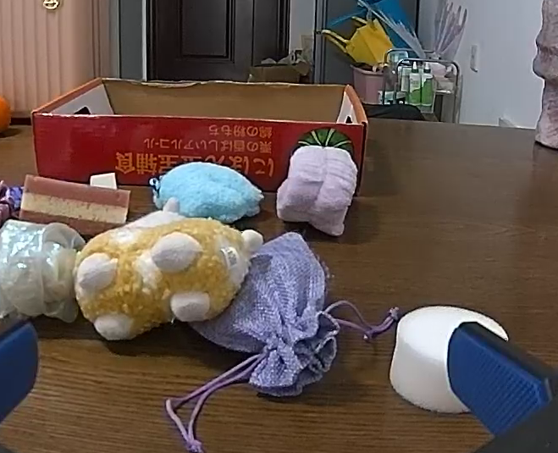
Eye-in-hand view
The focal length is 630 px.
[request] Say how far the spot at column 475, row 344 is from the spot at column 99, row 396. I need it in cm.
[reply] Roughly 22.6cm.
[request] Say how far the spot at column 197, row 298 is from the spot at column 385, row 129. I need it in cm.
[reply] Roughly 60.7cm.
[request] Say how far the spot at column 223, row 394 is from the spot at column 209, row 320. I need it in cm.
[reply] Roughly 4.3cm.
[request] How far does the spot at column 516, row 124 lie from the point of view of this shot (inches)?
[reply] I'd estimate 64.2in.
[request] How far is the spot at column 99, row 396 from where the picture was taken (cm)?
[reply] About 29.8cm.
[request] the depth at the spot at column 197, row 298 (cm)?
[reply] Roughly 31.6cm.
